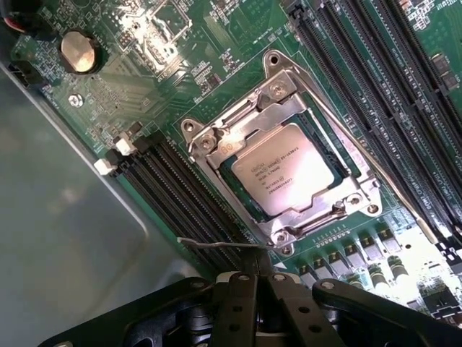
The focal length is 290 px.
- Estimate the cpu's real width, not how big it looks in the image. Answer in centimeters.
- Approximately 4.2 cm
